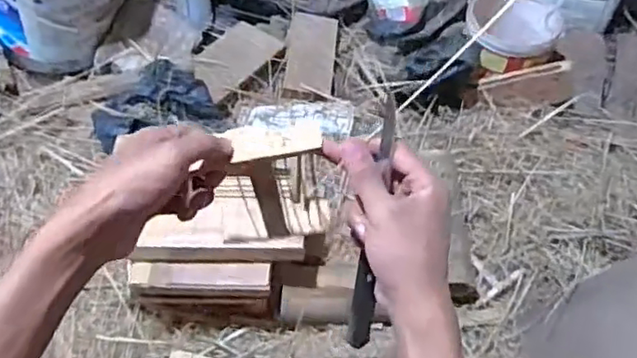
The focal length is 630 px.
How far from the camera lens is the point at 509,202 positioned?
1.052 m

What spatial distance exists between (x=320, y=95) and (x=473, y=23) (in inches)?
12.83

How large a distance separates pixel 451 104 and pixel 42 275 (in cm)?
94.0

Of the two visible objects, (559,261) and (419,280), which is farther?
(559,261)

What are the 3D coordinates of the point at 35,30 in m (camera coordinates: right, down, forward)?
(-0.519, -0.273, 1.150)

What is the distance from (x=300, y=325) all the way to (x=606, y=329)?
16.59 inches

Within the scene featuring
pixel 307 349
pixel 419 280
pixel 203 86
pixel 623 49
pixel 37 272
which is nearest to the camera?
pixel 37 272

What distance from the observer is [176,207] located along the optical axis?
0.455 metres

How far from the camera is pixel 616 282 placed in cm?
85.4

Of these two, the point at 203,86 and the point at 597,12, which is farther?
the point at 597,12

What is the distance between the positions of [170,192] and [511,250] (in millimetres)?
750

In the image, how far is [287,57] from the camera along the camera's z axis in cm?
130.0

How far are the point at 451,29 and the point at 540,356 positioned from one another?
687 mm

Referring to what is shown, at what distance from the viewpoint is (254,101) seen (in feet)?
4.081

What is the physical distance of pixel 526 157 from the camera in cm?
107.8

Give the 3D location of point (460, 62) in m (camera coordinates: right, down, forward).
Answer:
(0.256, -0.210, 1.140)

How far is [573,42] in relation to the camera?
134.5 cm

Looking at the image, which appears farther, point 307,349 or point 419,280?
point 307,349

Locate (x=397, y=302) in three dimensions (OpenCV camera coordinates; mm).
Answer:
(50, 79, 405)

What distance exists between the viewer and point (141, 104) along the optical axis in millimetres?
1172

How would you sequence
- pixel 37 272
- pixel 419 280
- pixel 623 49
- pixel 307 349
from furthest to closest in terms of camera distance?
pixel 623 49 → pixel 307 349 → pixel 419 280 → pixel 37 272

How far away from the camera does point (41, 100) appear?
1175 millimetres

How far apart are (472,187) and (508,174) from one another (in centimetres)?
6.4
